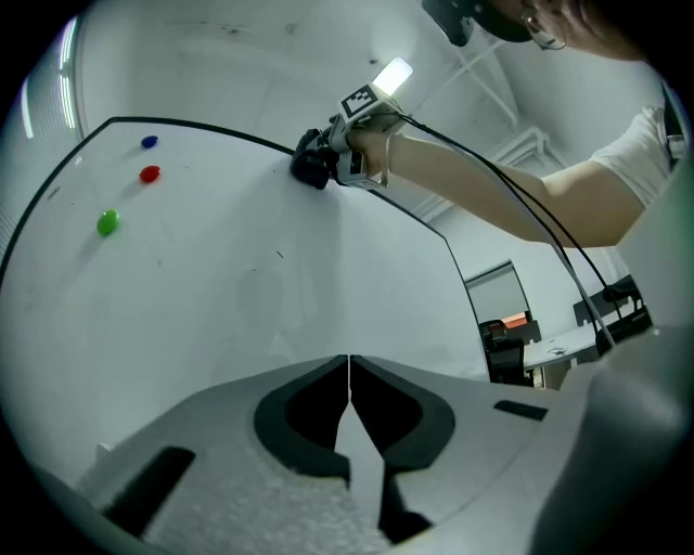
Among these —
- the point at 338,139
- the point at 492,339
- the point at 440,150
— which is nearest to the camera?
the point at 440,150

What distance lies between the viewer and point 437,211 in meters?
2.122

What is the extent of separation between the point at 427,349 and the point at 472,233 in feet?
7.849

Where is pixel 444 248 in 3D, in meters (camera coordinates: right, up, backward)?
(0.435, 0.132, -0.668)

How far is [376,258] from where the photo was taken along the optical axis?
0.305 m

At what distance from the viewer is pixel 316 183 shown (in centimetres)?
27.6

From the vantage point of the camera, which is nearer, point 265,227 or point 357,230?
point 265,227

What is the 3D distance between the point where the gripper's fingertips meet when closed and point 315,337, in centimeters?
7.7

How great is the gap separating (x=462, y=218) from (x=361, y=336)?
103.14 inches

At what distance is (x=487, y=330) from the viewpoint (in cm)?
108.1

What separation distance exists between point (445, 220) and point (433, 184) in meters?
2.563

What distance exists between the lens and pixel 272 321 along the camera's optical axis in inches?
6.01

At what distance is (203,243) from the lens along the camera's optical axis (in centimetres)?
13.6

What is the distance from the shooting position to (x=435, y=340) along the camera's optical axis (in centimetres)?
31.9

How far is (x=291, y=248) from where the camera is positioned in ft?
0.657

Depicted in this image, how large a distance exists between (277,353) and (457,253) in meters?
2.586

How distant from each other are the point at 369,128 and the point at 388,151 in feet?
0.182

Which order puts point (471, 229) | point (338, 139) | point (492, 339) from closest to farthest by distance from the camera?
1. point (338, 139)
2. point (492, 339)
3. point (471, 229)

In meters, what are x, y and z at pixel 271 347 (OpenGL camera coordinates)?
(-0.072, -0.066, -0.141)

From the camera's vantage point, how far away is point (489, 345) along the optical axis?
3.384 ft

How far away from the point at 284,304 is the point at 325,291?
0.187 ft

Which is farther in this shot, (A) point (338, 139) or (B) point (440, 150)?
(A) point (338, 139)

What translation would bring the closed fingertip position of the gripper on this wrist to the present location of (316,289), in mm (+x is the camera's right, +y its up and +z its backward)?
(-46, 39, -88)

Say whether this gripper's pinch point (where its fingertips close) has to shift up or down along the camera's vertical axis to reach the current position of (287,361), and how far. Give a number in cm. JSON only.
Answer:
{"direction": "down", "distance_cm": 2.8}

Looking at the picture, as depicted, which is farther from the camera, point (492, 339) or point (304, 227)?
point (492, 339)

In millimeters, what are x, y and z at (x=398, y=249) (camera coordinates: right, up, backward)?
(122, 67, -376)

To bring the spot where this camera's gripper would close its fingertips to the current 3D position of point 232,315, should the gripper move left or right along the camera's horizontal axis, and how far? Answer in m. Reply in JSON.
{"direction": "left", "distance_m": 0.114}
